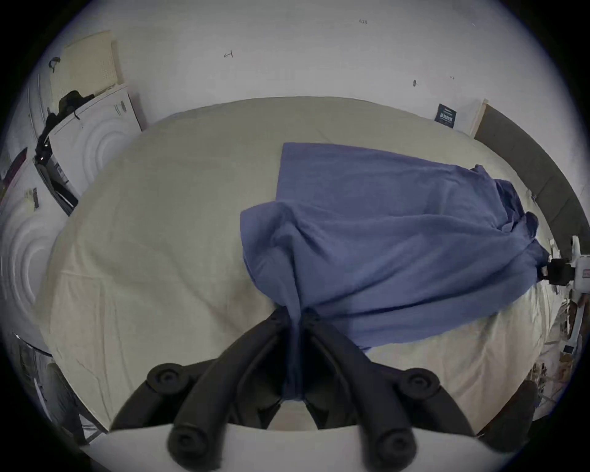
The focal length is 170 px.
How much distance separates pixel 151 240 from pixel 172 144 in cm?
34.2

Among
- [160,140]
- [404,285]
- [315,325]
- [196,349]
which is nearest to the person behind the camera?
[315,325]

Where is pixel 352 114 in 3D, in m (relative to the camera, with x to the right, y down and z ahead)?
(0.185, -0.403, 0.464)

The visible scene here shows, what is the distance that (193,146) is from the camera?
323 mm

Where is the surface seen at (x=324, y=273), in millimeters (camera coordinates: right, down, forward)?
(26, 32, 150)

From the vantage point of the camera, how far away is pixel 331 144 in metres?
0.285

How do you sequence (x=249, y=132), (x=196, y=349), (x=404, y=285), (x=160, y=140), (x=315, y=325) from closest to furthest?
(x=315, y=325) < (x=196, y=349) < (x=404, y=285) < (x=249, y=132) < (x=160, y=140)

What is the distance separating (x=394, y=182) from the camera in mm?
224

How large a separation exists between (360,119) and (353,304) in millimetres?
530

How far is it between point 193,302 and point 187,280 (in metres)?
0.025

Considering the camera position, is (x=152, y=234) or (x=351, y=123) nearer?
(x=152, y=234)

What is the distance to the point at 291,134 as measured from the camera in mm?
327

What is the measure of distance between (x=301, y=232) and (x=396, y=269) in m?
0.104

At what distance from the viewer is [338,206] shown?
197 millimetres

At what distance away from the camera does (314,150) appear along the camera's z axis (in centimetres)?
27.1

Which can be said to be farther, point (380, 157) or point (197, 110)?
point (197, 110)

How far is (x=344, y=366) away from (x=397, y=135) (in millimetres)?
517

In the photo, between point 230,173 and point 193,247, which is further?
point 230,173

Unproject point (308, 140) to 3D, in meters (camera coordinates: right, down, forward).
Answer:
(0.024, -0.187, 0.306)

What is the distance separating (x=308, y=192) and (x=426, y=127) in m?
0.725

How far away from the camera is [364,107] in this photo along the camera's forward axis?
57.2 centimetres

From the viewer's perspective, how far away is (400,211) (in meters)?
0.194

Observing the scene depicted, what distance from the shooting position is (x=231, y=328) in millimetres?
129
